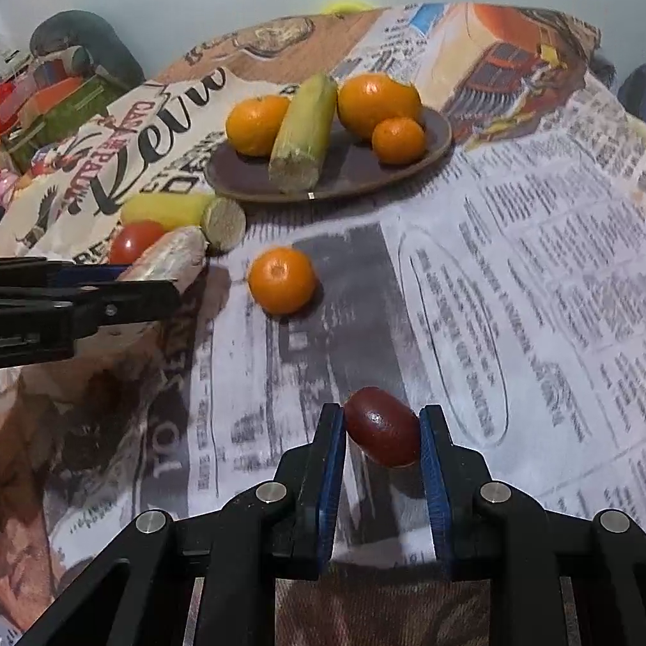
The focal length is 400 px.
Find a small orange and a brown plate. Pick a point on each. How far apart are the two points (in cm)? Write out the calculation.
Small orange: at (280, 278), depth ≈ 19.0 cm
Brown plate: at (351, 171), depth ≈ 27.2 cm
Offset in the image plane ≈ 9.2 cm
Depth offset = 27.2 − 19.0 = 8.2 cm
Straight-line distance = √(offset in the image plane² + depth offset²) = √(9.2² + 8.2²) = 12.3 cm
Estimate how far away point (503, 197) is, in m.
0.231
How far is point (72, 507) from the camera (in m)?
0.124
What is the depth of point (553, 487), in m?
0.134
